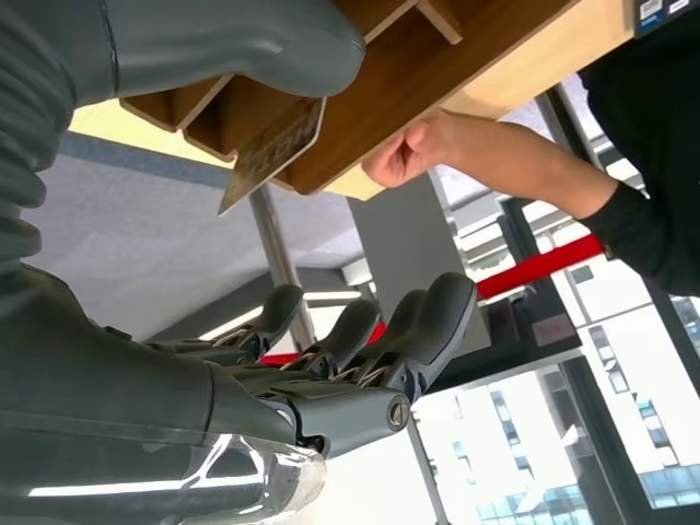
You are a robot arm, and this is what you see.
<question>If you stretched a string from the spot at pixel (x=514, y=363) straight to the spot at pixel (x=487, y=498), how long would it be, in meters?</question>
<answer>approximately 3.220 meters</answer>
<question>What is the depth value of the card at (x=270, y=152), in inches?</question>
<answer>approximately 6.8 inches</answer>
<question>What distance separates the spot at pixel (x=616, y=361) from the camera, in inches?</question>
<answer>approximately 120.6 inches</answer>
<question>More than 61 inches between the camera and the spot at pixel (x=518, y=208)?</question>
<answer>yes</answer>
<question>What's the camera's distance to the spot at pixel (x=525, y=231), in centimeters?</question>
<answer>approximately 338.6 centimeters</answer>
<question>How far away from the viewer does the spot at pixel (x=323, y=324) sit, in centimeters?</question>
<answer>approximately 359.4 centimeters</answer>
